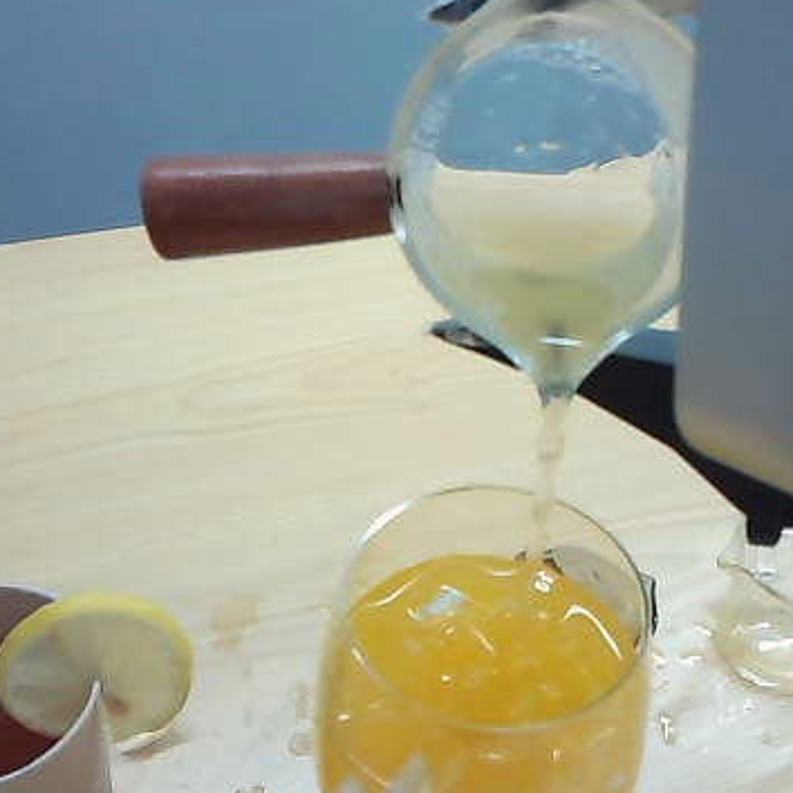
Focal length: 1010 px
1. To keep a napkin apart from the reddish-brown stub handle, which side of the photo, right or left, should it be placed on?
right
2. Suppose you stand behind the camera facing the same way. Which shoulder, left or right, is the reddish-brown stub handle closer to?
left
